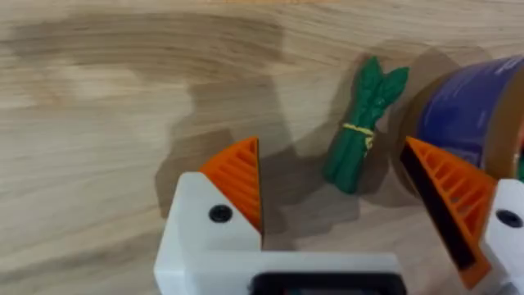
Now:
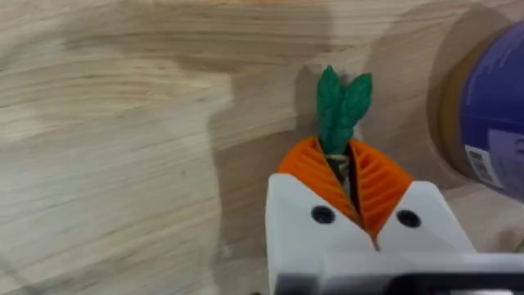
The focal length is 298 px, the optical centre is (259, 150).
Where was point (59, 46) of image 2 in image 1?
[148, 15]
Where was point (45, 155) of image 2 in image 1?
[114, 116]
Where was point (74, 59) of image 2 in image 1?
[158, 30]
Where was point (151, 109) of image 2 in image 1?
[219, 87]
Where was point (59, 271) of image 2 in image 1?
[107, 233]
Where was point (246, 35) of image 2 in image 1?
[308, 35]
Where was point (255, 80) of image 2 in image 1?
[309, 76]
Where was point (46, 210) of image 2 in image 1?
[105, 170]
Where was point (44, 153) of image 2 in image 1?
[114, 115]
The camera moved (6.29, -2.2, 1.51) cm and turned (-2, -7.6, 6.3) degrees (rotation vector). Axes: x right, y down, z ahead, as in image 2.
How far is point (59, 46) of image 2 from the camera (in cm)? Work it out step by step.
Match in image 1: (148, 15)
Lens distortion: small
With the camera's turn undone = (148, 15) rotated by (2, 7.6, -6.3) degrees = (176, 19)
Disparity in x = 176 − 59 = 117 px
Pixels from centre = 176 − 259 = -83 px
Depth = (focal length × move right − pixels from centre × move ahead) ÷ disparity = (298 × 6.29 − (-83) × 1.51) ÷ 117 = (1874.42 − (-125.33)) ÷ 117 = 1999.75 ÷ 117 = 17.1 cm
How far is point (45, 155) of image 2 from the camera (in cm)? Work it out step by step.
Match in image 1: (114, 116)
Lens distortion: small
With the camera's turn undone = (114, 116) rotated by (2, 7.6, -6.3) degrees = (156, 121)
Disparity in x = 156 − 45 = 111 px
Pixels from centre = 156 − 259 = -103 px
Depth = (focal length × move right − pixels from centre × move ahead) ÷ disparity = (298 × 6.29 − (-103) × 1.51) ÷ 111 = (1874.42 − (-155.53)) ÷ 111 = 2029.95 ÷ 111 = 18.3 cm
